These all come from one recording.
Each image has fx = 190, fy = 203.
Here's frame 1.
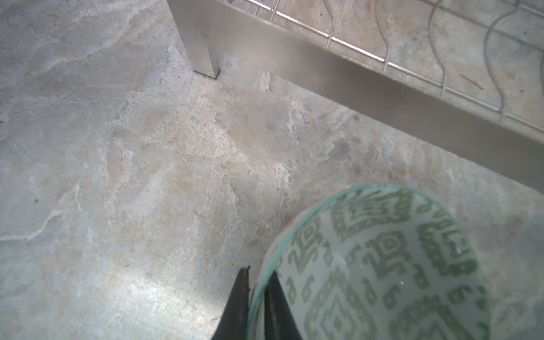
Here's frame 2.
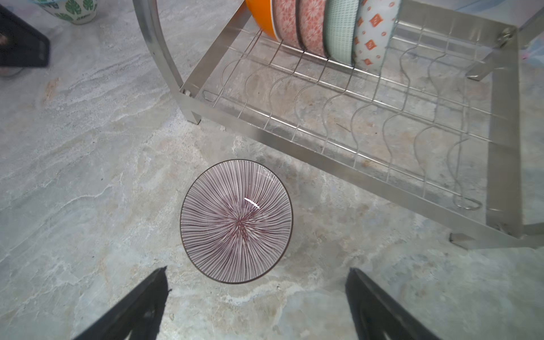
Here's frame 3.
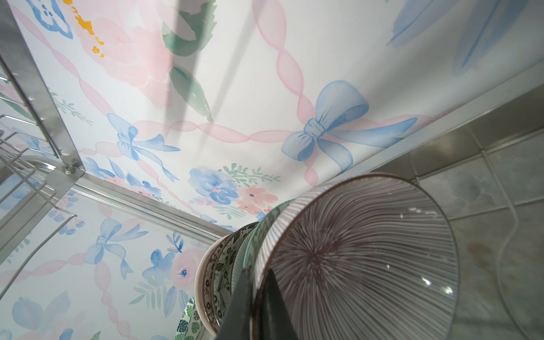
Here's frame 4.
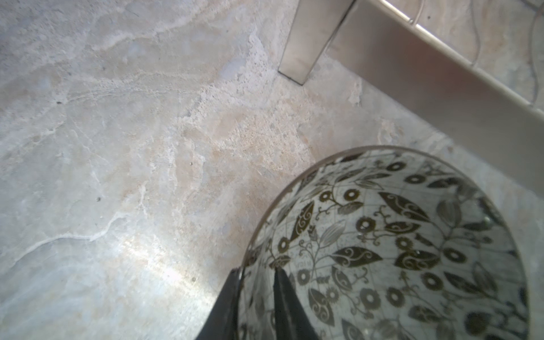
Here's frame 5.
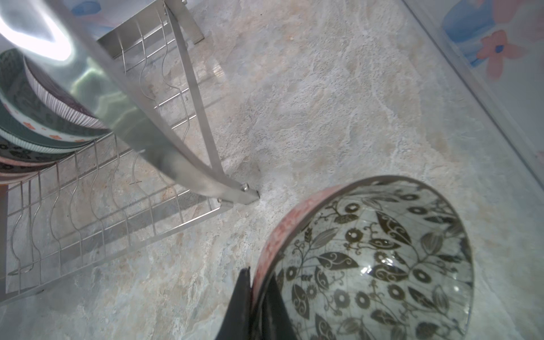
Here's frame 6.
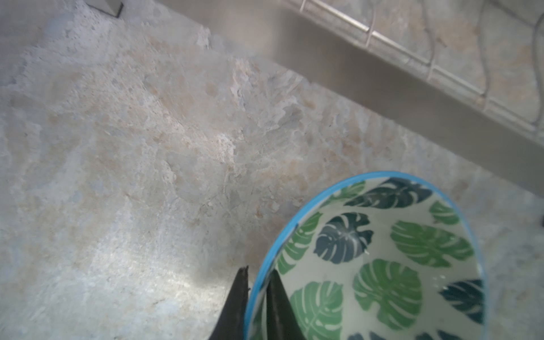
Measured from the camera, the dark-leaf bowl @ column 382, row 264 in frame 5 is 12 centimeters away.
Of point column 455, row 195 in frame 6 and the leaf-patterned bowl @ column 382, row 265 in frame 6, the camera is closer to the leaf-patterned bowl @ column 382, row 265 in frame 6.
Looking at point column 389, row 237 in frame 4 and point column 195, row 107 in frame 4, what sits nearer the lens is point column 389, row 237 in frame 4.
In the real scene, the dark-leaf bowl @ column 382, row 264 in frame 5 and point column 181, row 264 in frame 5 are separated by 23 centimeters, point to point.
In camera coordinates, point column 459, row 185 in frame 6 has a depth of 15 centimeters.
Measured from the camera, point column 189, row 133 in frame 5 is 29 centimeters away.
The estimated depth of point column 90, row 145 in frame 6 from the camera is 12 centimeters.
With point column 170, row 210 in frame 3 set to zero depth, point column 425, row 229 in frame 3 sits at -60 centimeters.
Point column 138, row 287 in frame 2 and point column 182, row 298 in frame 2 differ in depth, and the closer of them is point column 138, row 287 in frame 2.
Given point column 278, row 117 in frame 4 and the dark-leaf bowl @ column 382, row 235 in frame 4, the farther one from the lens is point column 278, row 117 in frame 4.
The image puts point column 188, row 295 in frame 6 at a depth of 12 centimeters.
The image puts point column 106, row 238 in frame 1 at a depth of 13 centimeters.
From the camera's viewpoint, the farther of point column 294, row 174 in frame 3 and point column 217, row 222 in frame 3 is point column 217, row 222 in frame 3.
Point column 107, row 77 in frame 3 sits 31 centimeters from the camera.
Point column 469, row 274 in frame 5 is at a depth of 10 centimeters.
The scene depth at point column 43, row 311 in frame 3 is 53 centimeters.
